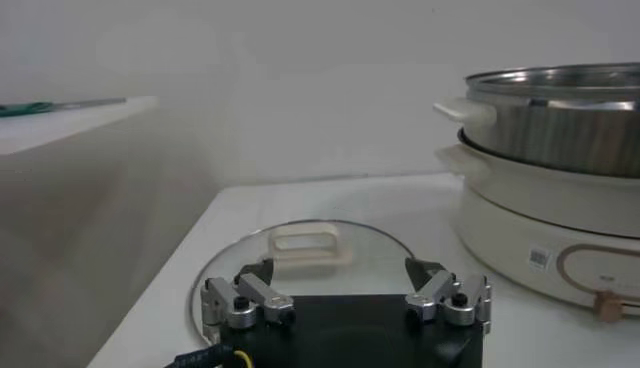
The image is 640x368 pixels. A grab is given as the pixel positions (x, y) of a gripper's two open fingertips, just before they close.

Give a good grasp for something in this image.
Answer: [[331, 267], [344, 237]]

